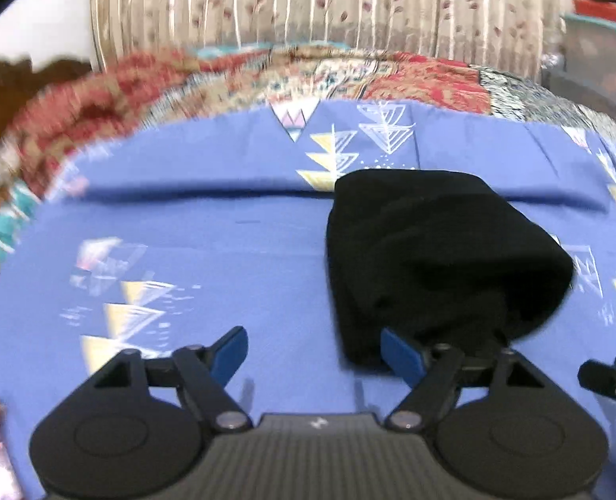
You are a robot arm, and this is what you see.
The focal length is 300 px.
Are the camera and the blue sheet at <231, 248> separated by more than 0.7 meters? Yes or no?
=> no
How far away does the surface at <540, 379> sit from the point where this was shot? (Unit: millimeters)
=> approx. 63 millimeters
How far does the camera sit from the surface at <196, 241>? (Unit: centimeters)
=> approx. 33.9 centimeters
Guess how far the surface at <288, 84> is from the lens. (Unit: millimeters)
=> approx. 486 millimeters
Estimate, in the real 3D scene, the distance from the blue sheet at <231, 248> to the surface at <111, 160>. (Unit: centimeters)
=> approx. 38.2 centimeters
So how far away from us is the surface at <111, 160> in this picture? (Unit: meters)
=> approx. 0.472 meters
